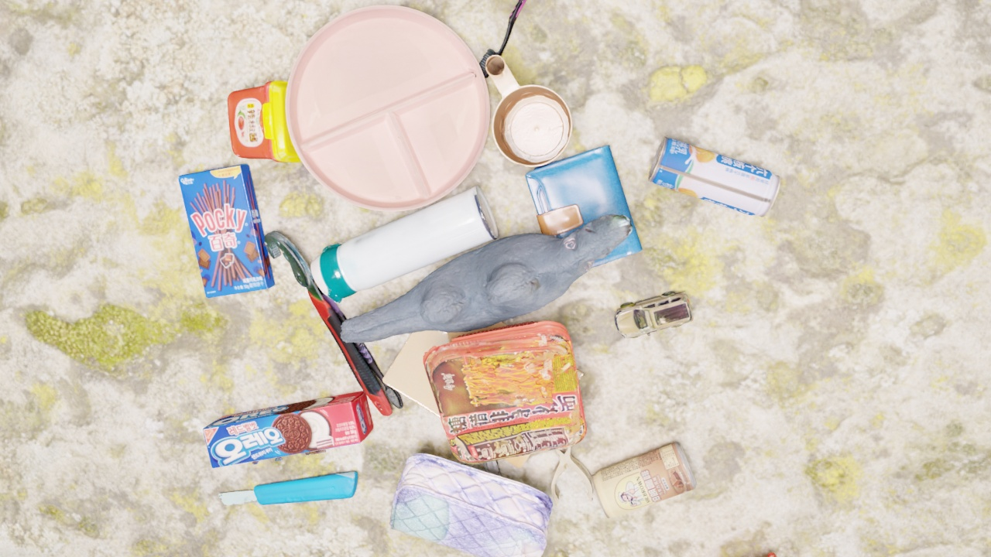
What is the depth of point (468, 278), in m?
0.752
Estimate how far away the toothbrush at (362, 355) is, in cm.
89.9
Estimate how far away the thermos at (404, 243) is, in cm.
84.5
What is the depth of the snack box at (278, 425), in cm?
90.9
